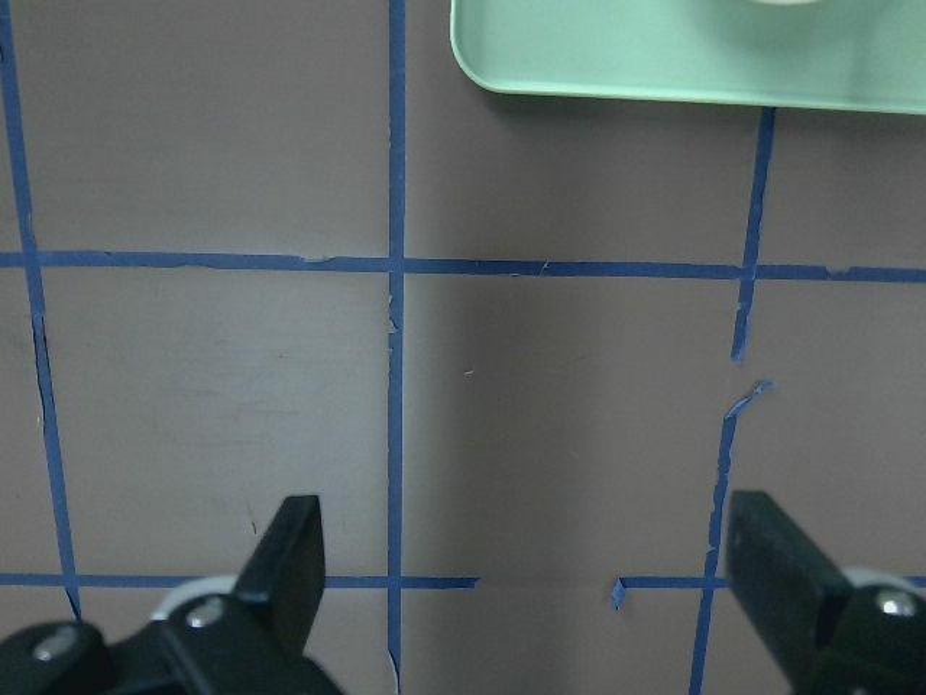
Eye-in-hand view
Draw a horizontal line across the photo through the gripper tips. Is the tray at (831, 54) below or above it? Above.
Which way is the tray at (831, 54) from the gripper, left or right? Right.
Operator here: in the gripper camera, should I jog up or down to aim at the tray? Up.
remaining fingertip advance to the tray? 31.5 centimetres.
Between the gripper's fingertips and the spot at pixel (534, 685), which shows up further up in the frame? The gripper's fingertips.
